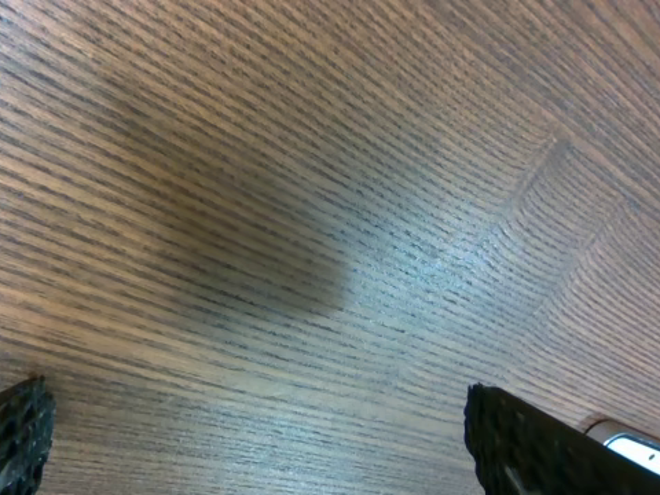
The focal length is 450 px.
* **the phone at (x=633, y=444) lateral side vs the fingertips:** right
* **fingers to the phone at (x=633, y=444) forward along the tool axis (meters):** 0.052
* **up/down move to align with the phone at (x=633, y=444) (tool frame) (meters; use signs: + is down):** 0.073
